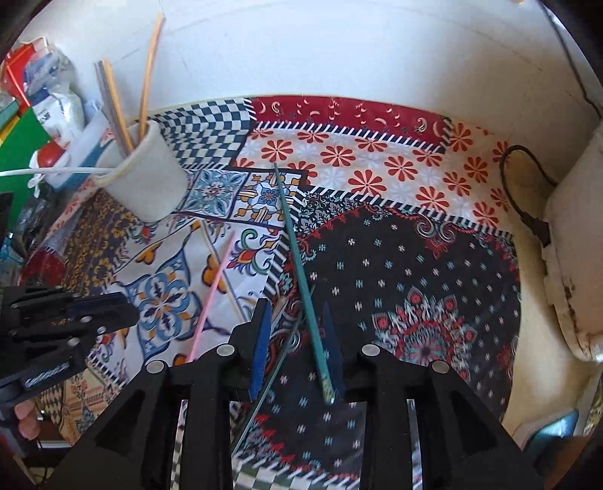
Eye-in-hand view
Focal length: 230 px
* **depth of the point at (286, 365):** 16.6 cm
* **depth reading for the point at (331, 152):** 24.8 cm
* **distance between the point at (192, 83) and the point at (302, 354):** 36.8 cm
* **the point at (408, 156) depth value:** 23.8 cm
* **proximity winner the point at (302, 354) vs the point at (277, 159):** the point at (302, 354)
* **measured depth of the point at (192, 83):** 25.1 cm
* **estimated depth of the point at (162, 246):** 22.5 cm
